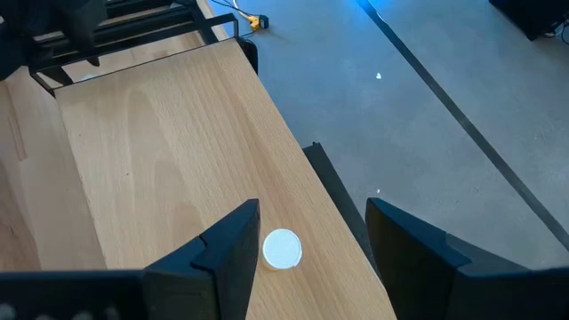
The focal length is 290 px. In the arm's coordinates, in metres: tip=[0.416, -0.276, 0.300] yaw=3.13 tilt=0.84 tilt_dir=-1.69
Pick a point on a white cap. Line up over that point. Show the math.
White cap: at (281, 244)
Where the gripper would land: (289, 252)
Error right in the image ≈ -0.005 m
Error up in the image ≈ 0.005 m
Image right, in the arm's axes = (cos(yaw), sin(yaw)) = (cos(3.13), sin(3.13)) = (-1.000, 0.012)
Image up, in the arm's axes = (-sin(yaw), cos(yaw)) = (-0.012, -1.000)
Move = error right × image right + error up × image up = -0.005 × (-1.000, 0.012) + 0.005 × (-0.012, -1.000) = (0.005, -0.005) m
Target = tip + move = (0.416, -0.276) + (0.005, -0.005) = (0.421, -0.281) m
Length of the move = √(0.005² + (-0.005)²) = 0.007 m
Lined up to begin with (within 0.02 m)? 0.007 < 0.02, so yes
